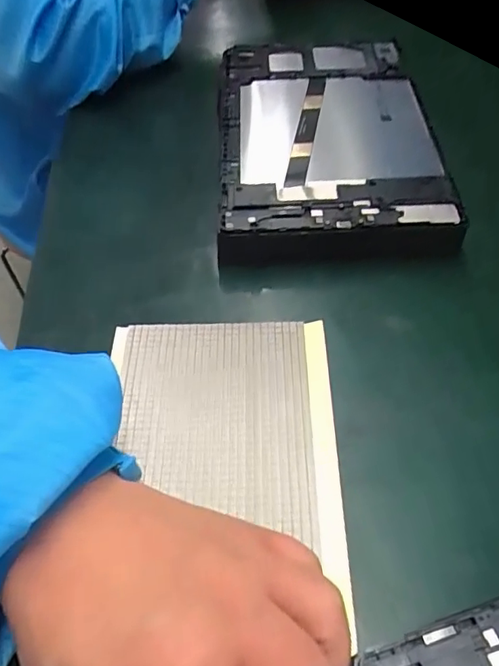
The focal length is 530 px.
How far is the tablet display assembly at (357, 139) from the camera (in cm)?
40.3
